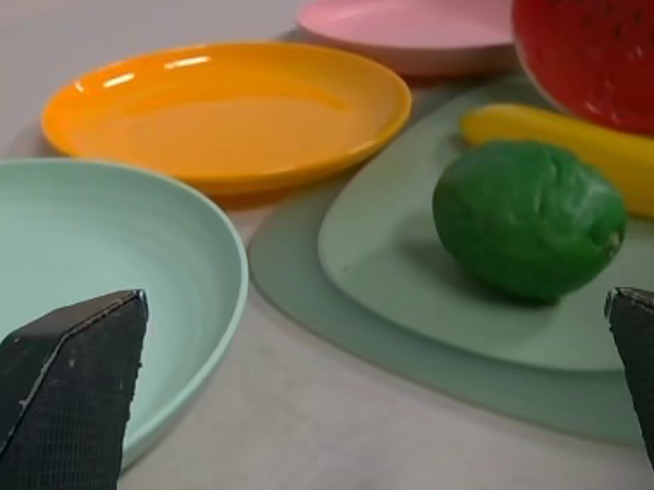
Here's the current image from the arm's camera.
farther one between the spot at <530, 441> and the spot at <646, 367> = the spot at <530, 441>
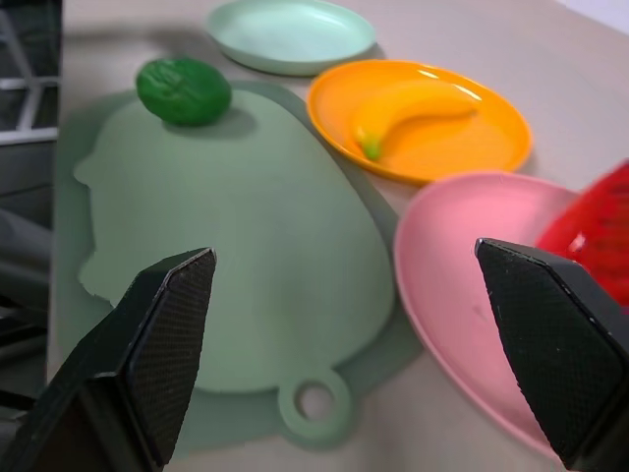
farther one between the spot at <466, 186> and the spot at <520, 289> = the spot at <466, 186>
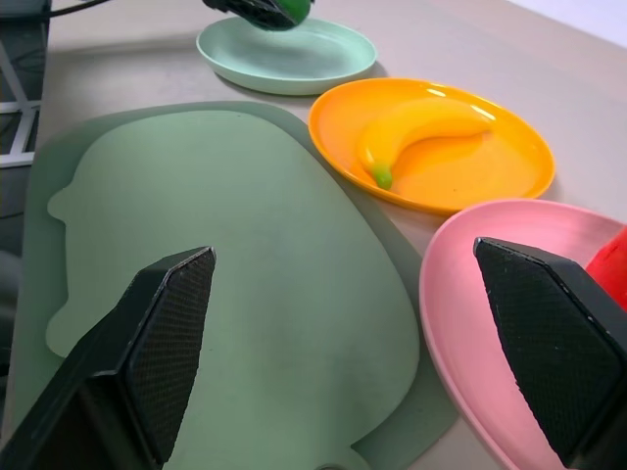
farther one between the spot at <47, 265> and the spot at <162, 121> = the spot at <162, 121>
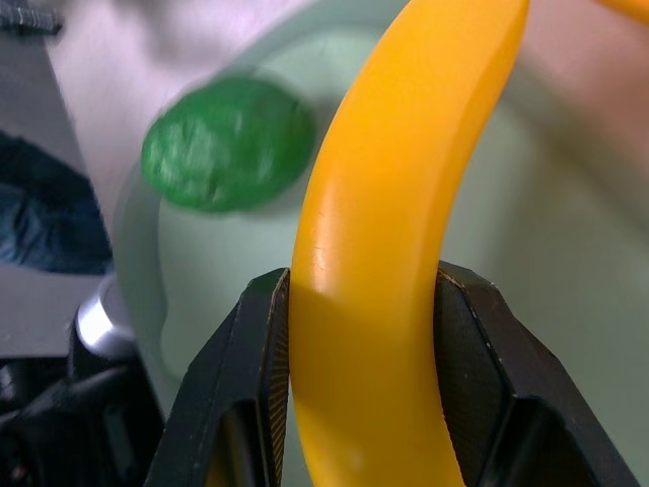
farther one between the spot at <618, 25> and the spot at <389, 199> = the spot at <618, 25>
